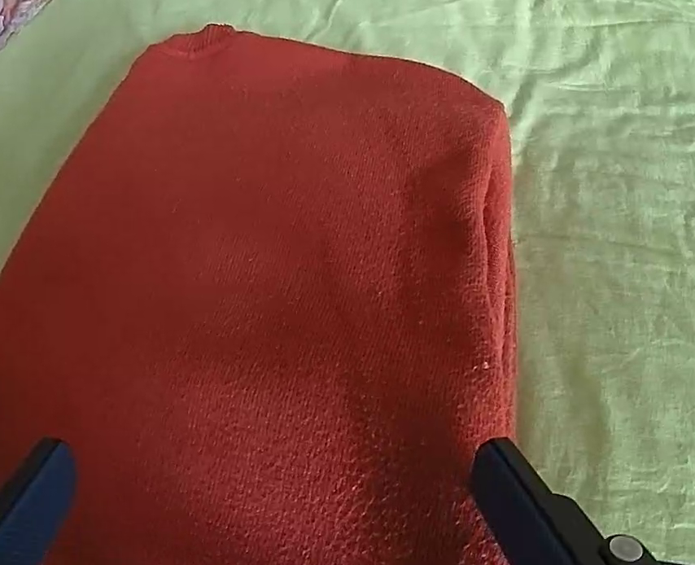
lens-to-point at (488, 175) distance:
19.7 centimeters
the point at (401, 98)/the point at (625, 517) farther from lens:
the point at (401, 98)
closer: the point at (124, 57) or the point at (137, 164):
the point at (137, 164)
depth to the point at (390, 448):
13.7 centimeters
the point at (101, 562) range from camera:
13.1 centimeters
